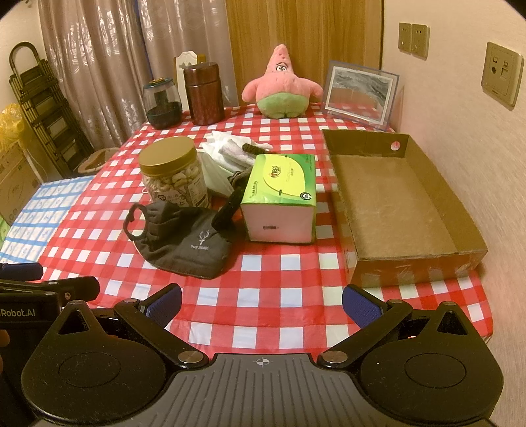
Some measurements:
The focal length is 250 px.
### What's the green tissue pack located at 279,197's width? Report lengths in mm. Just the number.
92

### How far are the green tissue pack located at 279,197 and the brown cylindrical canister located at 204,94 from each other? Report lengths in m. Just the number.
0.511

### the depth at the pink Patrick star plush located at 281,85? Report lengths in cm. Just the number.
59.1

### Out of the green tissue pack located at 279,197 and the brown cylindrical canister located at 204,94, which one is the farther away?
brown cylindrical canister

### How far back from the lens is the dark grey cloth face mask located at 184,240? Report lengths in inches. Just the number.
14.0

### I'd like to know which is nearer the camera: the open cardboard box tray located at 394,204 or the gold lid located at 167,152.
gold lid

